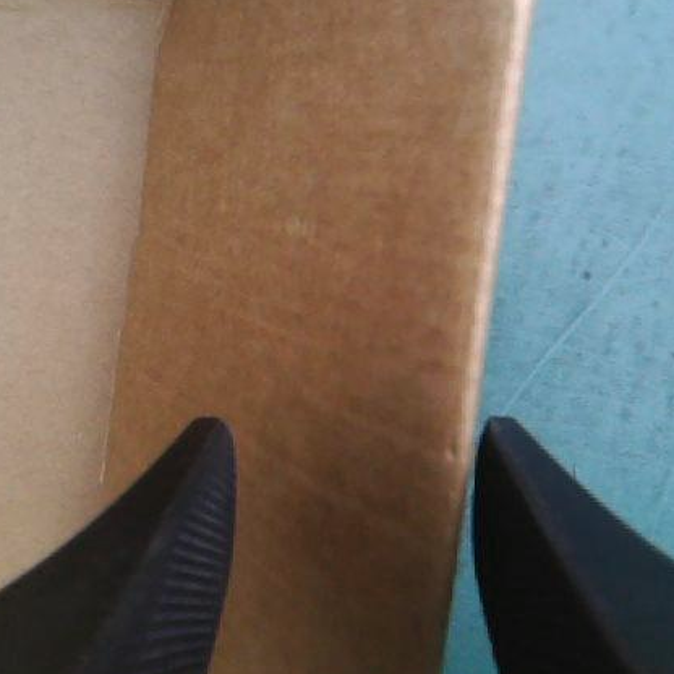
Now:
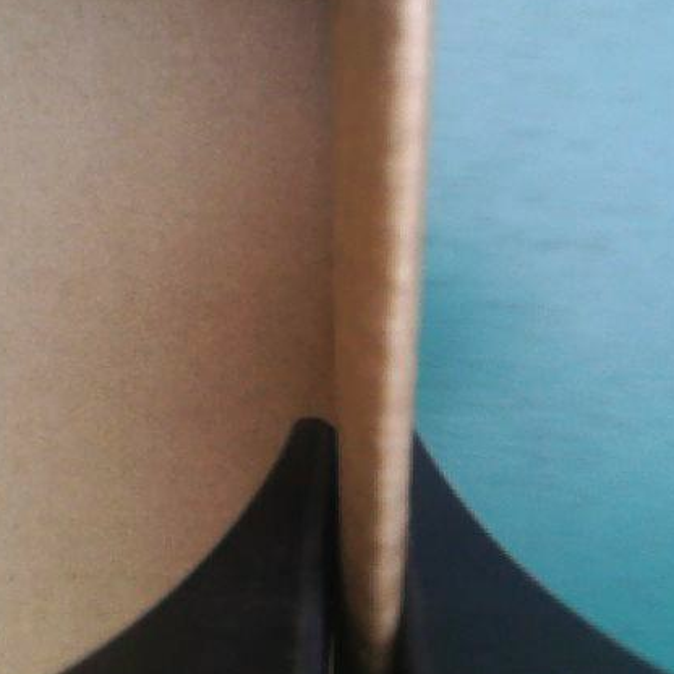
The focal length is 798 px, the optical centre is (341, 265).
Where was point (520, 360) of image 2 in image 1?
out of view
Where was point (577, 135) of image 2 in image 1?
out of view
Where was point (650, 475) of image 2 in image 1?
out of view
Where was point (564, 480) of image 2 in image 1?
out of view
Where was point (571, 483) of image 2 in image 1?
out of view
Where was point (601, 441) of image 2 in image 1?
out of view
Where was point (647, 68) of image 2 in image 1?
out of view
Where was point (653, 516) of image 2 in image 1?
out of view
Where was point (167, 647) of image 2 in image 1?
on the gripper
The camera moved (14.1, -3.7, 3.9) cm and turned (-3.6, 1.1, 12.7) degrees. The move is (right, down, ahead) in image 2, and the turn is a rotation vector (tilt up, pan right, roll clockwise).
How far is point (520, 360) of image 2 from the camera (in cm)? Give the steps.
In image 1: out of view, so can't triangulate
Depth by eye ≈ 17.8 cm
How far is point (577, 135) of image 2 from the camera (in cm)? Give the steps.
In image 1: out of view, so can't triangulate
Depth by eye ≈ 17.2 cm
